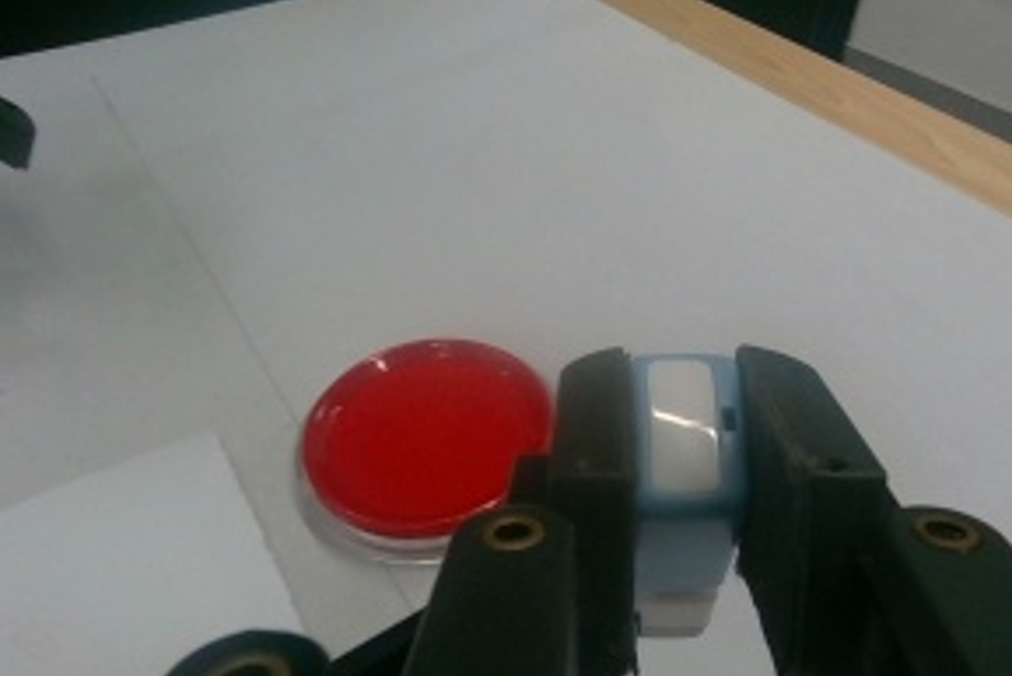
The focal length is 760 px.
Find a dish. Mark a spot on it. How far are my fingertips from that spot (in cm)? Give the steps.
Where the fingertips would meet: pixel (674, 414), depth ~ 11.2 cm
Dish: pixel (425, 436), depth ~ 23.2 cm
Forward = object depth - fingertip depth = 23.2 - 11.2 = 12.0 cm
Right of the fingertips ~ -6.7 cm
Down from the fingertips ~ 1.4 cm
Straight-line distance = sqrt(forward**2 + right**2 + down**2) = sqrt(12.0**2 + (-6.7)**2 + 1.4**2) = 13.8 cm
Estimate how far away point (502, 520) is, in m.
0.07
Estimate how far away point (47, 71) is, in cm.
42.0
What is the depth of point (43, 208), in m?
0.33
